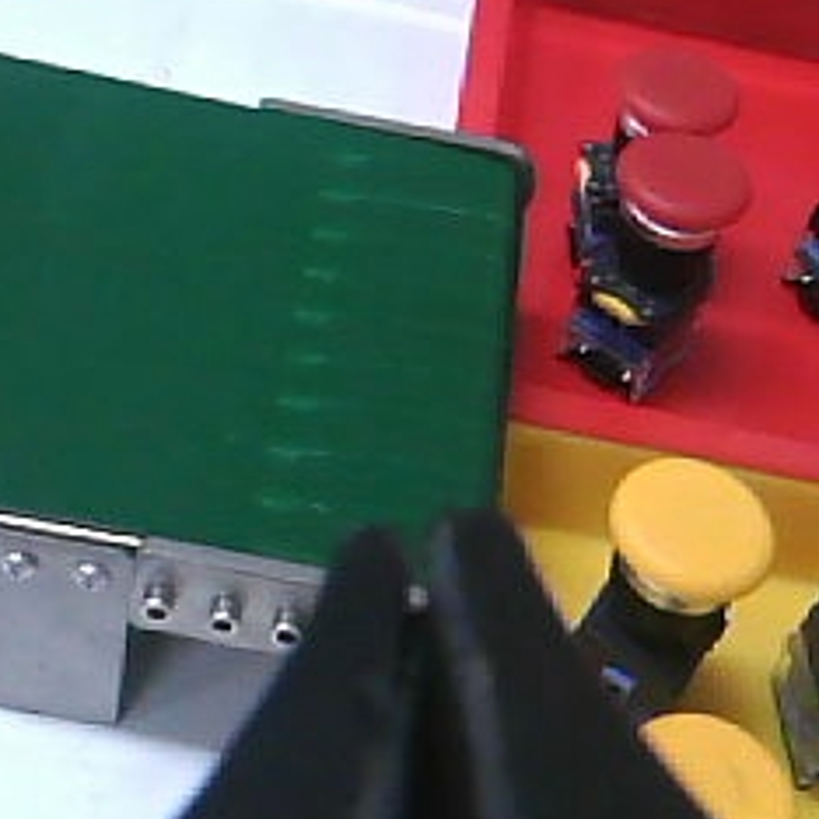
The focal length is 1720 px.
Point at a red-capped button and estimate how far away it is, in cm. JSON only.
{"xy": [677, 89], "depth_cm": 50.9}
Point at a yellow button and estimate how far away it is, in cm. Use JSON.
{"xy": [691, 526], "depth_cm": 38.9}
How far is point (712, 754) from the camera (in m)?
0.351
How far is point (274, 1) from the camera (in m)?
0.642
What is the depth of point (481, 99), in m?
0.563
